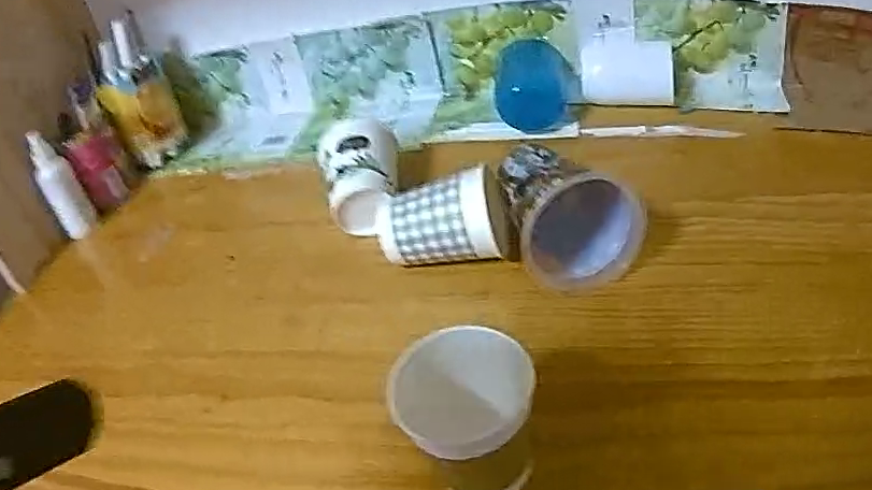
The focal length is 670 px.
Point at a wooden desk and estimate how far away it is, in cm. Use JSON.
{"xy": [806, 380], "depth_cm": 39.6}
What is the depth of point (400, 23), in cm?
65.3
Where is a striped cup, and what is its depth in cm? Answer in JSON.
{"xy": [446, 218], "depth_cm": 47.3}
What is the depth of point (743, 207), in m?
0.52
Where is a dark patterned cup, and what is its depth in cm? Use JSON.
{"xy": [575, 218], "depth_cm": 46.1}
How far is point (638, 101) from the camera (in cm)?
63.4
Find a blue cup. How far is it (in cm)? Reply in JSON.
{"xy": [532, 84], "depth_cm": 61.2}
